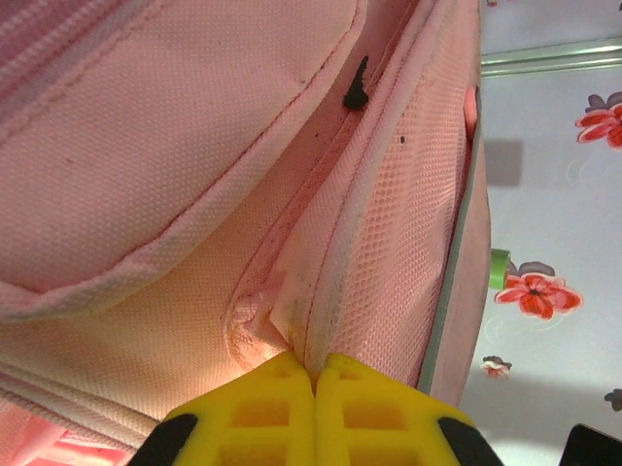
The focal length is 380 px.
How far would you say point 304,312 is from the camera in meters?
0.078

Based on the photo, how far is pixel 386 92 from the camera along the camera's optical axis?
0.300 feet

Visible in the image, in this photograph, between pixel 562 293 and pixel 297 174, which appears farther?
pixel 562 293

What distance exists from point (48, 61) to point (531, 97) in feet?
2.312

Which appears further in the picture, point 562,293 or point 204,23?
point 562,293

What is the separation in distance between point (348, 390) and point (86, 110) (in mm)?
68

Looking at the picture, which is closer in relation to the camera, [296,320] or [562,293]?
[296,320]

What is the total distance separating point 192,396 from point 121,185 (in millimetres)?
55

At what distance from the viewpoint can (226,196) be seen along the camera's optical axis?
0.246 feet

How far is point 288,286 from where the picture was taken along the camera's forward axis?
82 mm

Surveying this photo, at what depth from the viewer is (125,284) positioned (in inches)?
2.61

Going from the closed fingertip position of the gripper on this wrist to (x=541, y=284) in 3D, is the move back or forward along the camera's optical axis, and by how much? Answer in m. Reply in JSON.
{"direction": "forward", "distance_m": 0.495}

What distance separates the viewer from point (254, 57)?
77 mm

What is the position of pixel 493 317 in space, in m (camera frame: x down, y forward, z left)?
(0.141, 0.626, -0.300)

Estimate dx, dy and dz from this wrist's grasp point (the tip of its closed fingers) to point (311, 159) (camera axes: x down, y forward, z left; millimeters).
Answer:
(-49, 4, 1)

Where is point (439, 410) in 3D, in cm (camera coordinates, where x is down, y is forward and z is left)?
(3.1, 6.5, -2.2)

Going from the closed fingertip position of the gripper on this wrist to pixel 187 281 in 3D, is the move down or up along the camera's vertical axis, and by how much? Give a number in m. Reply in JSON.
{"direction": "up", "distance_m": 0.019}

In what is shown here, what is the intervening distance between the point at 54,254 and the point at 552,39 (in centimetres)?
69.7

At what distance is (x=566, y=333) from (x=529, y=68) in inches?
16.48

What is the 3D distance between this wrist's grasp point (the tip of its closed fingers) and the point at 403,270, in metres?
0.031

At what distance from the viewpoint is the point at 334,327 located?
0.252 feet

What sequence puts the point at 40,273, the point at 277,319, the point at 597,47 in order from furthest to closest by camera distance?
1. the point at 597,47
2. the point at 277,319
3. the point at 40,273

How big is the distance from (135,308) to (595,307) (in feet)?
2.168

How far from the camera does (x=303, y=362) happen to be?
8.2 centimetres

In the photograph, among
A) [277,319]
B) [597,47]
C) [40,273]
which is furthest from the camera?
[597,47]

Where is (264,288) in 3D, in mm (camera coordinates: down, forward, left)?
(14, 92, 11)

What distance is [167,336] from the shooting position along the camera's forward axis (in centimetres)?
8.4
